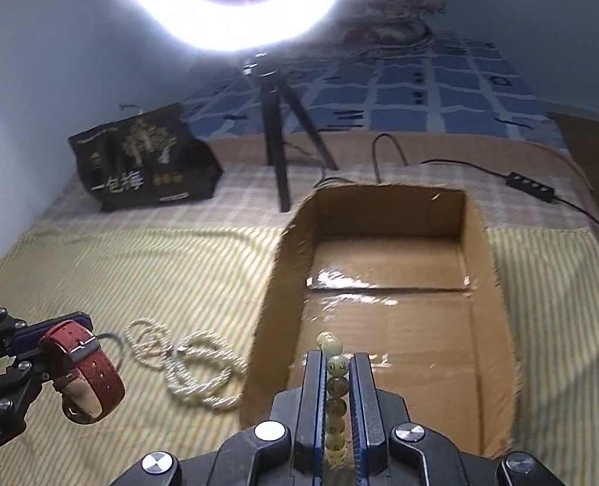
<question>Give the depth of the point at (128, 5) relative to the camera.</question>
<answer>73.9 cm.</answer>
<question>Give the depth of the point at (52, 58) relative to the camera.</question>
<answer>57.9 cm.</answer>
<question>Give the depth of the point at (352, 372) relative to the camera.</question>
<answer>10.6 cm.</answer>
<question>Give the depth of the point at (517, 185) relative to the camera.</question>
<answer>41.8 cm.</answer>
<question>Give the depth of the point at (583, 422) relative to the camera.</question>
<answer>19.4 cm.</answer>
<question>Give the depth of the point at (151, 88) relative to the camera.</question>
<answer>90.8 cm.</answer>
